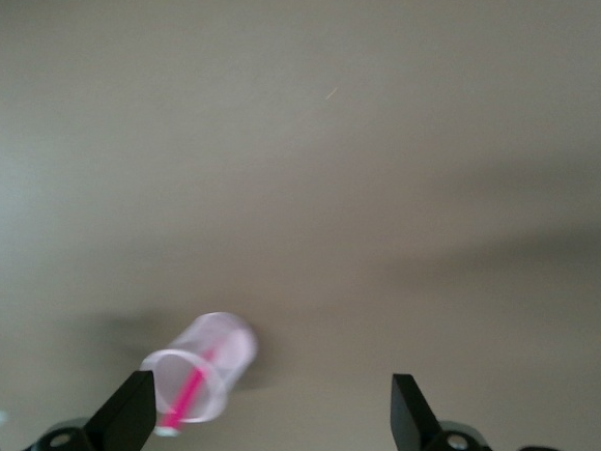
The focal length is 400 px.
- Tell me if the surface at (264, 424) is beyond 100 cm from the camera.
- no
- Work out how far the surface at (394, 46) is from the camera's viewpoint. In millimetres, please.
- 371 mm
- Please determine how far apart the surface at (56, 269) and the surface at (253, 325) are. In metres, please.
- 0.302 m
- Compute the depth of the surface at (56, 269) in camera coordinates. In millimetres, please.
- 564 mm
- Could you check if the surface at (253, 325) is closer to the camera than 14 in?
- no
